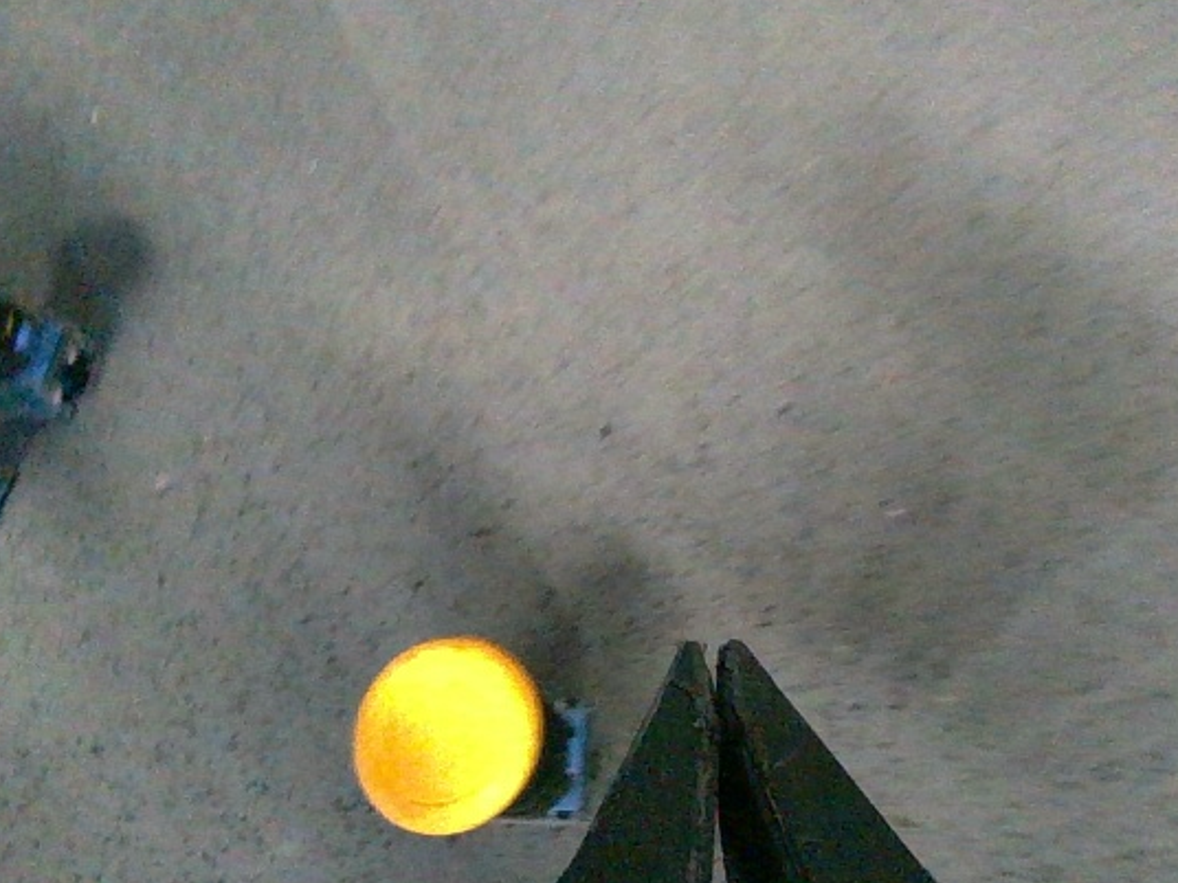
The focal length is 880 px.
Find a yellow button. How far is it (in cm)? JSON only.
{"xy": [449, 739], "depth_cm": 16.7}
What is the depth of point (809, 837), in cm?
6.9
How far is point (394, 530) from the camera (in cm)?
27.5
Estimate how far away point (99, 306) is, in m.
0.330
